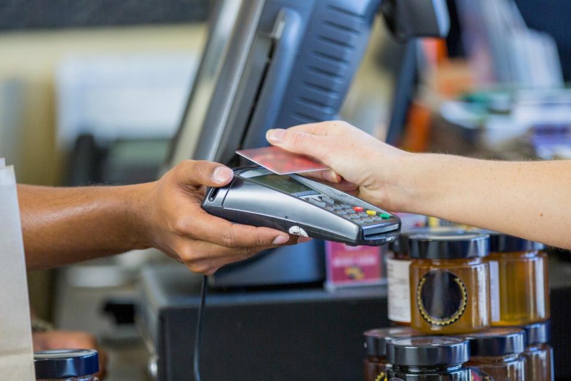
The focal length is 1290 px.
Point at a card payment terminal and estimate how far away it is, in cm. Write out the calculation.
Location: (300, 208)
Edges: (209, 189), (398, 230)
Apparent size = sqrt((398 - 209)**2 + (230 - 189)**2) = 193 px
True size ~ 16.5 cm
Distance = focal length * true size / apparent size = 1290 * 16.5 / 193 = 110.3 cm
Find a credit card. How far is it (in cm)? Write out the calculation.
Location: (282, 161)
Edges: (236, 152), (328, 168)
Apparent size = sqrt((328 - 236)**2 + (168 - 152)**2) = 93 px
True size ~ 8.5 cm
Distance = focal length * true size / apparent size = 1290 * 8.5 / 93 = 117.9 cm
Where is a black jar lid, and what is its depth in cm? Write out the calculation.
Location: (427, 351)
Edges: (386, 352), (468, 350)
Apparent size = sqrt((468 - 386)**2 + (352 - 350)**2) = 82 px
True size ~ 6.7 cm
Distance = focal length * true size / apparent size = 1290 * 6.7 / 82 = 105.4 cm
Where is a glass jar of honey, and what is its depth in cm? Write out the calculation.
Location: (449, 283)
Edges: (448, 235), (451, 334)
Apparent size = sqrt((451 - 448)**2 + (334 - 235)**2) = 99 px
True size ~ 8.8 cm
Distance = focal length * true size / apparent size = 1290 * 8.8 / 99 = 114.7 cm
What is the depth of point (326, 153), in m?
1.200
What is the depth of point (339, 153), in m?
1.200
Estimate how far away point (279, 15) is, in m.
1.380
